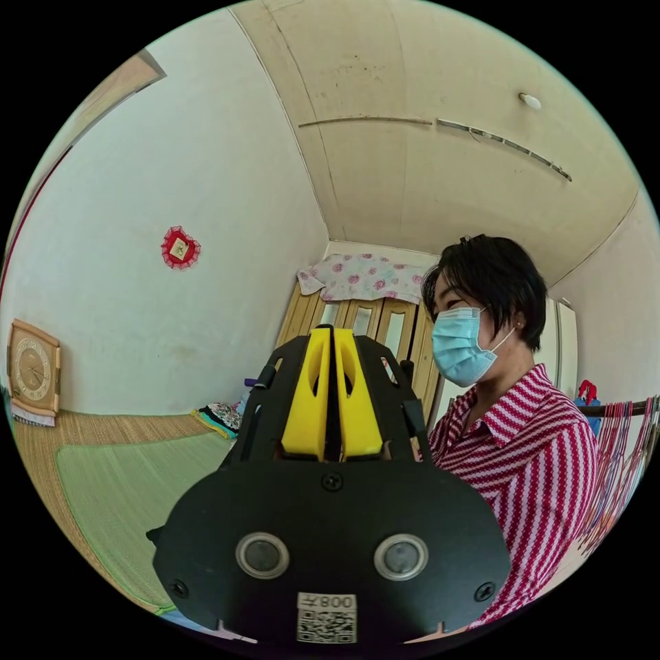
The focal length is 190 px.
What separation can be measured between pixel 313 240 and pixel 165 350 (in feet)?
7.446

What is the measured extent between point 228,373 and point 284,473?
70.93 inches

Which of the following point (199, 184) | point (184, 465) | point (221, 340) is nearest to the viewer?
point (184, 465)

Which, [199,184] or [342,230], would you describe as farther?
[342,230]

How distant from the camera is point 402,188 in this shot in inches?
66.16

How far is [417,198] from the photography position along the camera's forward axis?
1729mm

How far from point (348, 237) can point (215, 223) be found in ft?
7.303

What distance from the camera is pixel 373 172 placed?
1.603 metres

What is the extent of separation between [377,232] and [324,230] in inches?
31.90

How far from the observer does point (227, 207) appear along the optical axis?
3.679 ft

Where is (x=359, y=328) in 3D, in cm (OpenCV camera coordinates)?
(26.2, -7.5, 203.6)

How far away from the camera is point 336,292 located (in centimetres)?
211.2

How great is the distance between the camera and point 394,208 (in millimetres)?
2007

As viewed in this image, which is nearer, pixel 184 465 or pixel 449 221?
pixel 184 465

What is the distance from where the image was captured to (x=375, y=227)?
8.114ft

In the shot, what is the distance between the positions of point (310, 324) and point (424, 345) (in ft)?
4.002

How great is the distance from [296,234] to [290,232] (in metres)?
0.142

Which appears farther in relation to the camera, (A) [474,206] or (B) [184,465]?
(A) [474,206]

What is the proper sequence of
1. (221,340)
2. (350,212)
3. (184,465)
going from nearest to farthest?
(184,465) → (221,340) → (350,212)

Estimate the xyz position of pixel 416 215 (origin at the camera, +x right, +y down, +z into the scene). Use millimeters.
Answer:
(1007, -1467, 1969)

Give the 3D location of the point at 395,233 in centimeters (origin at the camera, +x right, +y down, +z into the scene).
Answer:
(86.4, -144.5, 243.2)

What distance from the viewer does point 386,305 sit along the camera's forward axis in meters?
2.001

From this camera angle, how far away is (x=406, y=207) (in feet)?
6.316
